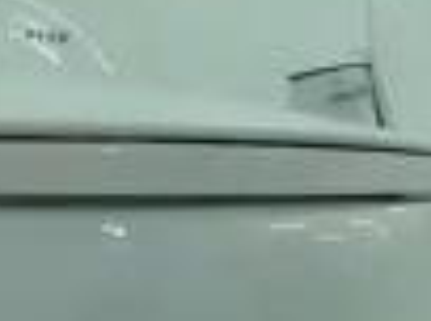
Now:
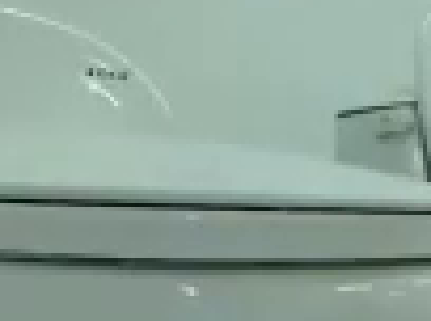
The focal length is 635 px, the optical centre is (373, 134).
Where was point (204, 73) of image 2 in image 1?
[152, 38]
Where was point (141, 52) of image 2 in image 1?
[86, 17]
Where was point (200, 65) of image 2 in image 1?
[147, 29]
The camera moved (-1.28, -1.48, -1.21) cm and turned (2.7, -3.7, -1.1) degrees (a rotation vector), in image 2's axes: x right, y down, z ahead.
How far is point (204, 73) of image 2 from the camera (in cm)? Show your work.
Same point in image 1: (152, 38)
Lens distortion: too large to triangulate
Depth ≈ 112.1 cm
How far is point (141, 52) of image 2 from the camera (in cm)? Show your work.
Same point in image 1: (86, 17)
Lens distortion: too large to triangulate
Depth ≈ 102.6 cm
